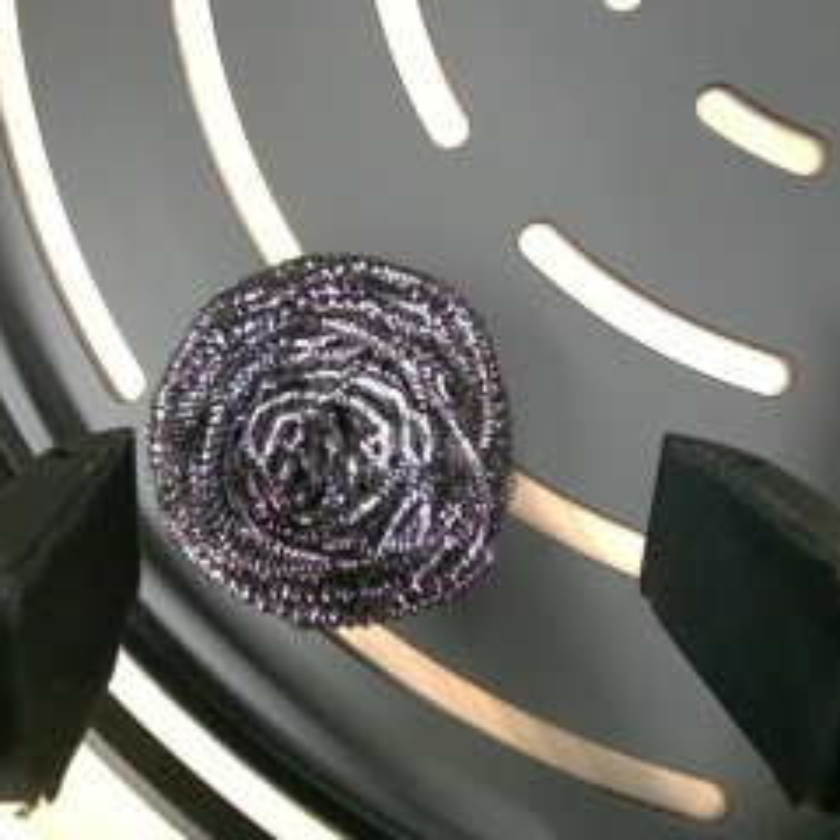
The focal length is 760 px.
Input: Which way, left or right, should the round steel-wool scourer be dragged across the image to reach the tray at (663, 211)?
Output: right
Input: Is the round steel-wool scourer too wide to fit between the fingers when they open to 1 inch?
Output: yes
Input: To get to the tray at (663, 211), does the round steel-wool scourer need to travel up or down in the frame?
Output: up
